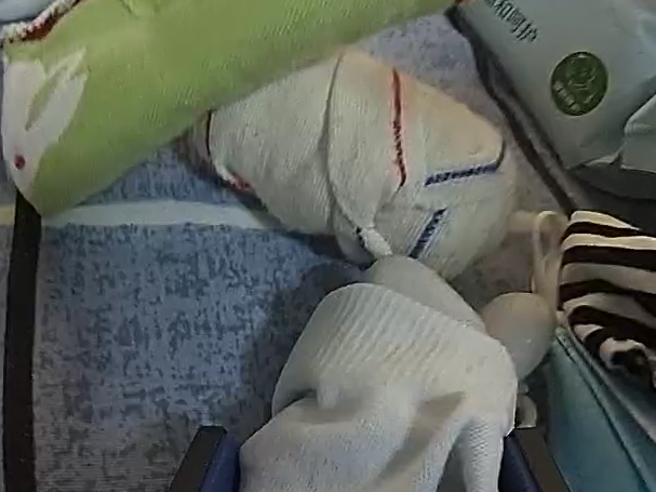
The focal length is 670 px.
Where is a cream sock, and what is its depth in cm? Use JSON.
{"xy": [366, 155], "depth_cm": 14.1}
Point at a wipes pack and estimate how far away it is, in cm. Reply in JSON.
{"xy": [592, 24], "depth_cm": 21.5}
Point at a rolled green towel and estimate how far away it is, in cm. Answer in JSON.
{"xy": [235, 24], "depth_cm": 12.3}
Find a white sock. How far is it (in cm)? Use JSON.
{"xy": [386, 478], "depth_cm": 10.0}
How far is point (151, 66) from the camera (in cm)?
12.6
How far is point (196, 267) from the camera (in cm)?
15.3
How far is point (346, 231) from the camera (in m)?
0.152
